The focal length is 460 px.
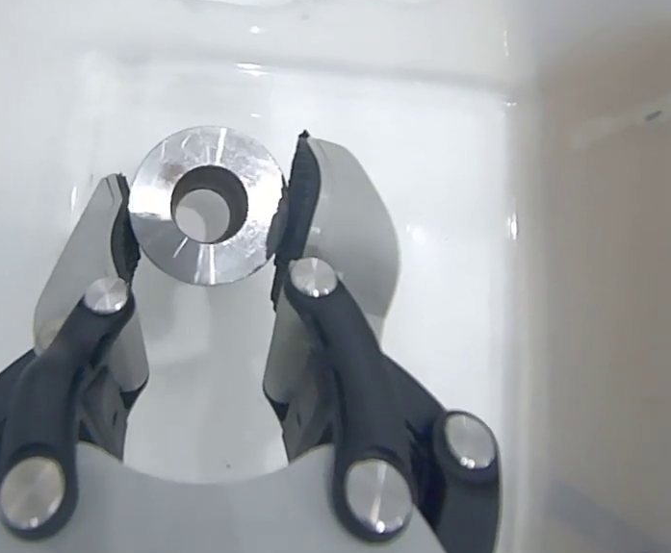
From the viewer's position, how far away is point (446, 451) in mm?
79

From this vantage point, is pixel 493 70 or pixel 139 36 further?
pixel 493 70

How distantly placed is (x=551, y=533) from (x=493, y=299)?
0.258 feet

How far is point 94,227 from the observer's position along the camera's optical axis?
3.72 inches

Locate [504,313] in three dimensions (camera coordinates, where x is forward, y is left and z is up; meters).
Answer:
(0.194, -0.061, -0.013)

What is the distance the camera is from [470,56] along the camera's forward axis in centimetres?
16.4

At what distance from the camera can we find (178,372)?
0.161 metres

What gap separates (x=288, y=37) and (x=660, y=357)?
0.473 ft

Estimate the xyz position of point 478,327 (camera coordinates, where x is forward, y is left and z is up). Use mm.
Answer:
(192, -51, -18)

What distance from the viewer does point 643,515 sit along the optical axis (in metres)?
0.153

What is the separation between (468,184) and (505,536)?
129 mm

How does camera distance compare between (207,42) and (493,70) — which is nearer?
(207,42)

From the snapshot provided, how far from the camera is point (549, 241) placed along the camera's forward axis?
185mm

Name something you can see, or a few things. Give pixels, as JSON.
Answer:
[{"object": "shiny metal ring", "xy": [203, 209]}]

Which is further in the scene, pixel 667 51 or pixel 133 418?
pixel 133 418

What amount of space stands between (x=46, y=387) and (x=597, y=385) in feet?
0.524

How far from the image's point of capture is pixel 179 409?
0.162 m

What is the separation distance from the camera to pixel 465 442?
0.264 feet
